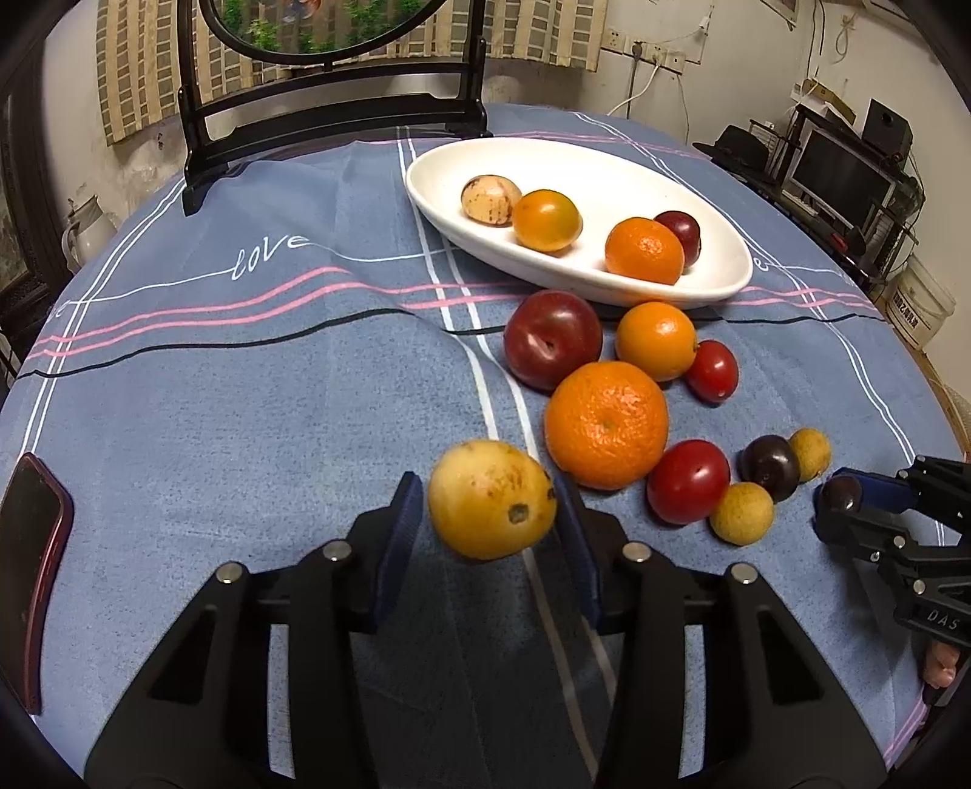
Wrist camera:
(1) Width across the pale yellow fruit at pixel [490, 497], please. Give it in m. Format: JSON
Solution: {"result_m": 0.036}
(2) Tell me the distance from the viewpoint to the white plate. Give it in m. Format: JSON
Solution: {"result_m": 0.299}
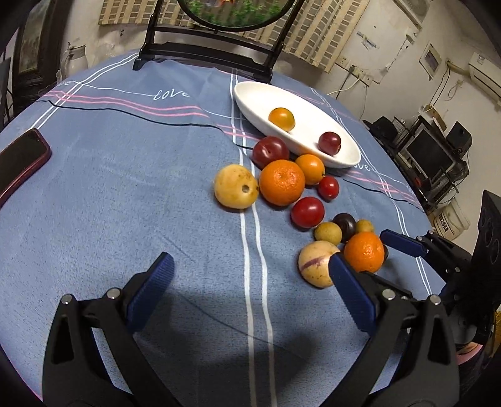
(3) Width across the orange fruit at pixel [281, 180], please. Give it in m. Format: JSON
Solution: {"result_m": 0.045}
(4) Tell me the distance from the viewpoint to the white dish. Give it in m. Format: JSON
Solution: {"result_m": 0.338}
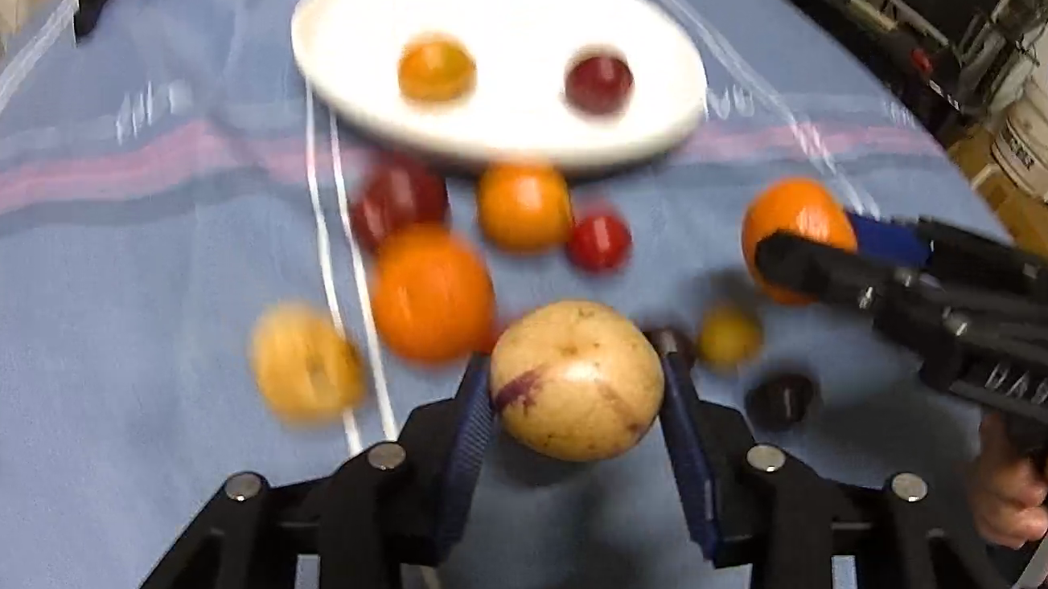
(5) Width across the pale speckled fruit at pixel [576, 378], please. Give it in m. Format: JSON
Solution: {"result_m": 0.038}
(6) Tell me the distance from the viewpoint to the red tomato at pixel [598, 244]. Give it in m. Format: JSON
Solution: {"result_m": 0.204}
